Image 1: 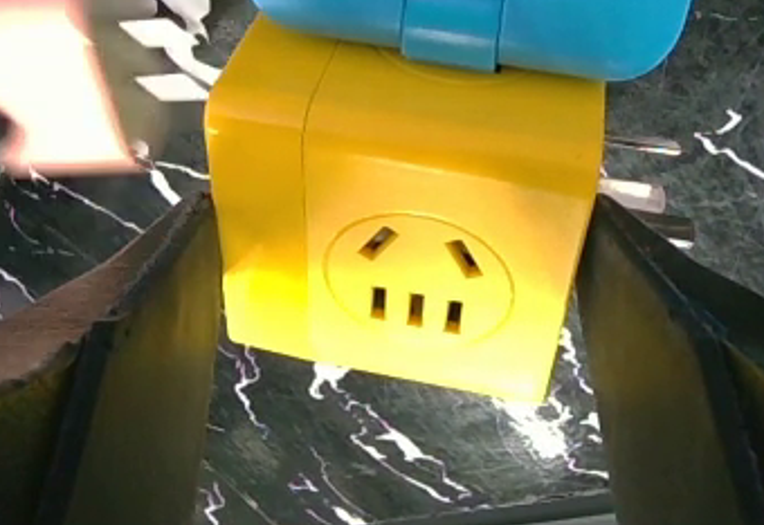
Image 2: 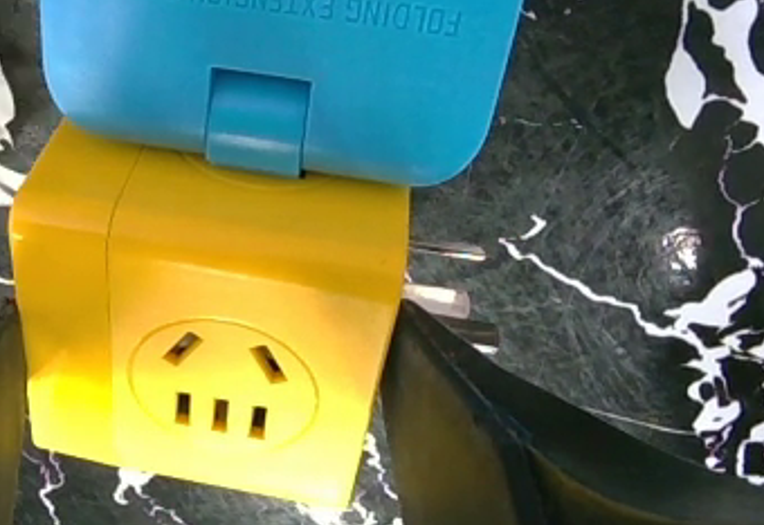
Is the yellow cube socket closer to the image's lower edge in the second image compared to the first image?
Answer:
yes
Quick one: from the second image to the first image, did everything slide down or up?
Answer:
up
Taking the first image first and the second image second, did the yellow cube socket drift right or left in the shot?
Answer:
left
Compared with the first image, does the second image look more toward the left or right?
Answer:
right
